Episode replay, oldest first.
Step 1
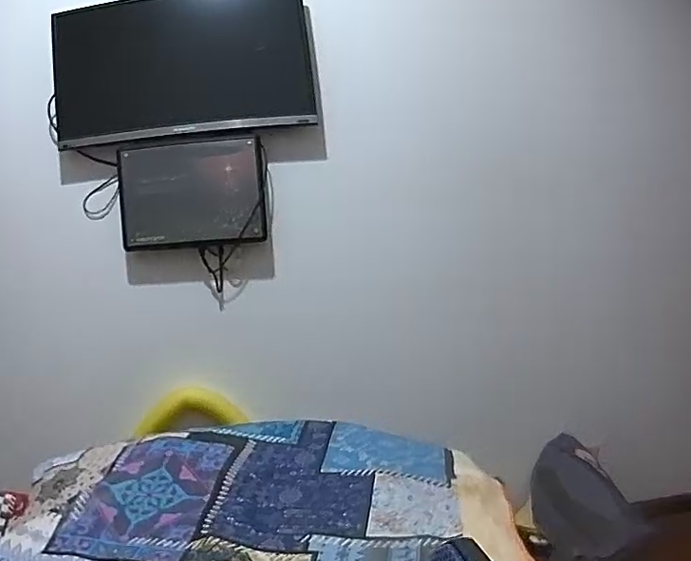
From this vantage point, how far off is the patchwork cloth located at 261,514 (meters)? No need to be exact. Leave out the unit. 0.7
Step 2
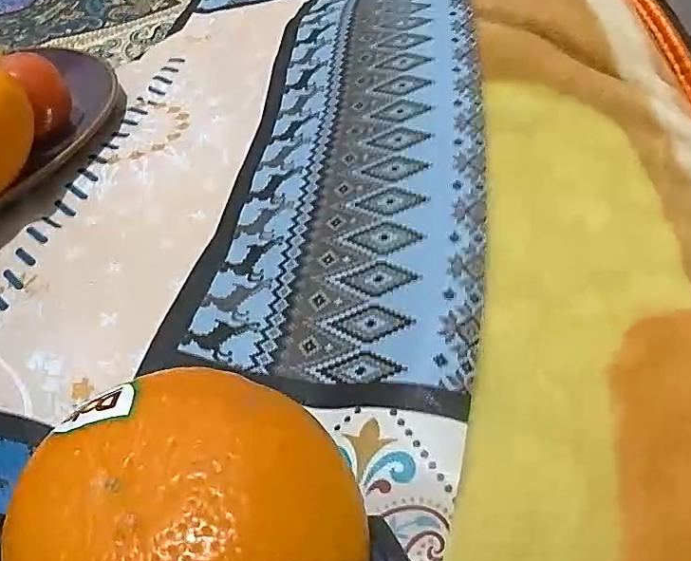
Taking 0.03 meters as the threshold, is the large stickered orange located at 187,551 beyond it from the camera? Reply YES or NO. YES
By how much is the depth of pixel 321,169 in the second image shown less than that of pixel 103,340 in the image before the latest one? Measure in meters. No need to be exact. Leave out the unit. 1.4
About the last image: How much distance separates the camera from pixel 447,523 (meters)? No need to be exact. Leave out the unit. 0.1
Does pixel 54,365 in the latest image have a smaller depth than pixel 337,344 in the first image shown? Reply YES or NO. YES
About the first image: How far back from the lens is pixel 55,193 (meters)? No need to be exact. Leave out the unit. 1.5
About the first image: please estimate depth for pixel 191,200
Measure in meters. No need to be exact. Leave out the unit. 1.5
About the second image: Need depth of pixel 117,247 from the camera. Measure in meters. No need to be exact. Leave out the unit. 0.2
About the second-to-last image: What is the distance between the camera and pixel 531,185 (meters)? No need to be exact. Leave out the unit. 1.7
